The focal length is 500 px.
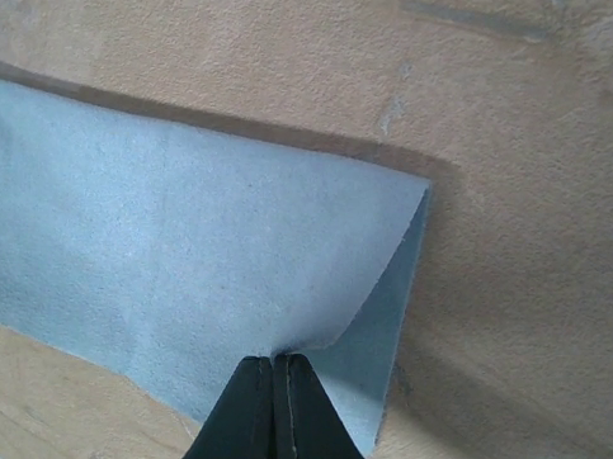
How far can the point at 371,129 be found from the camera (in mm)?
96

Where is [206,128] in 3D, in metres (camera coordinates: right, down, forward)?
(-0.023, -0.023, 0.110)

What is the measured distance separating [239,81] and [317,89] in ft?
0.06

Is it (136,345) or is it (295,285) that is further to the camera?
(136,345)

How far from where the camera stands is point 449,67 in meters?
0.09

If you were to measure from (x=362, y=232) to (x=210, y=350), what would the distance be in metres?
0.05

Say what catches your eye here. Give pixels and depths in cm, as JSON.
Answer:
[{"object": "cloth", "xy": [145, 239], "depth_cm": 11.7}]

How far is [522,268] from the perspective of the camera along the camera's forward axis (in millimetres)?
91

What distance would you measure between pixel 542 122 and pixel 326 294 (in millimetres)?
50

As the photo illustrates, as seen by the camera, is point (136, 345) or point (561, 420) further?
point (136, 345)

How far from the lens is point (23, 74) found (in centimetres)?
12.9

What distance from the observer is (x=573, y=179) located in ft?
0.28

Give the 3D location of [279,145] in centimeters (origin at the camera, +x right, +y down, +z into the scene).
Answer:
(-0.6, -1.8, 10.4)

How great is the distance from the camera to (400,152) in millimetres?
95

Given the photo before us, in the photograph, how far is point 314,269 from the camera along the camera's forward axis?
102mm

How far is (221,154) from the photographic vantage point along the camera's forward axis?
4.19 inches

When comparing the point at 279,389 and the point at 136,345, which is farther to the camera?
the point at 136,345

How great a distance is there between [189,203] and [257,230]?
0.02 metres
